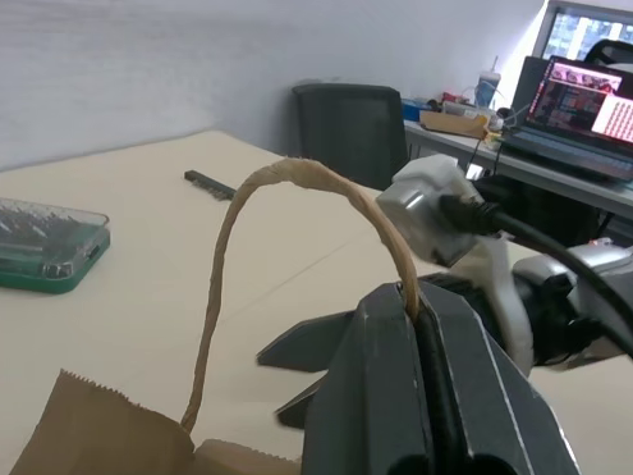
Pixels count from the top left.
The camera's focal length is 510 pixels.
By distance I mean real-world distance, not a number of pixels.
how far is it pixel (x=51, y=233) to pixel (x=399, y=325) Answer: Taking depth into account, pixel (x=51, y=233) and pixel (x=399, y=325) are 20 in apart.
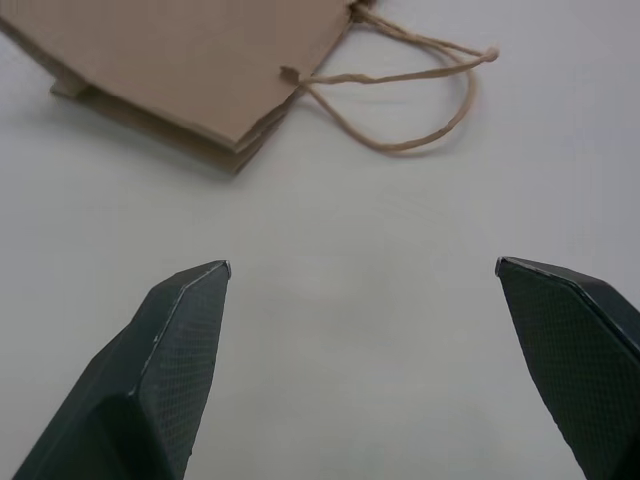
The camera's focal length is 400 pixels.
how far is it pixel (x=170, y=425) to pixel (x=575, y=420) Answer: Taking depth into account, pixel (x=170, y=425) and pixel (x=575, y=420) are 3 in apart.
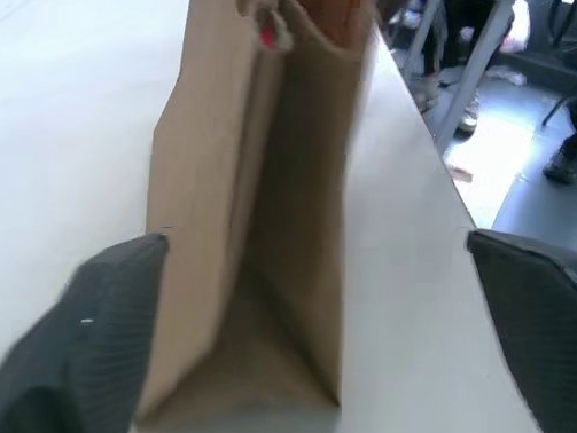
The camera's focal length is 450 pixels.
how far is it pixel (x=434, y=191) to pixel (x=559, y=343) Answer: Taking depth into account, pixel (x=434, y=191) and pixel (x=559, y=343) are 11 in apart.
